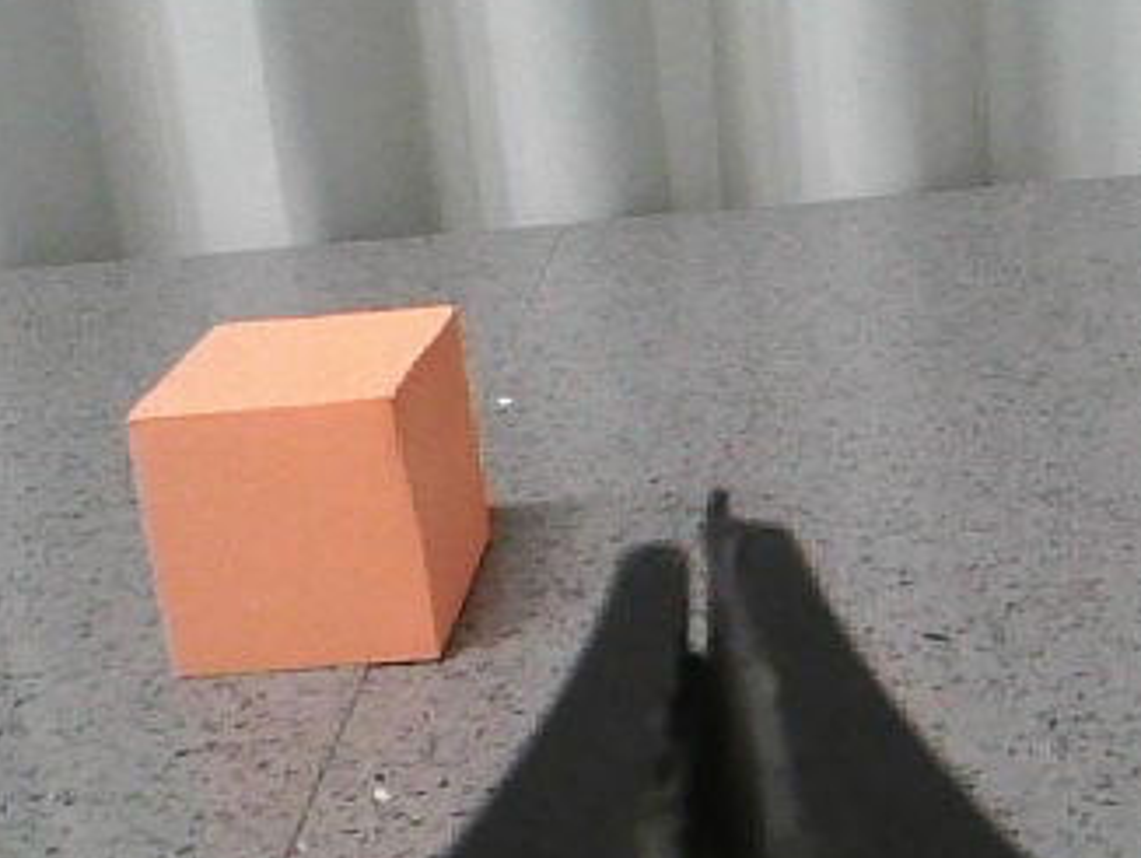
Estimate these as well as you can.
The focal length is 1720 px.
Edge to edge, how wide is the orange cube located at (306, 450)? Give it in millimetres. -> 79 millimetres.
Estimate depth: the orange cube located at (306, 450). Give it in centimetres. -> 37.2 centimetres.
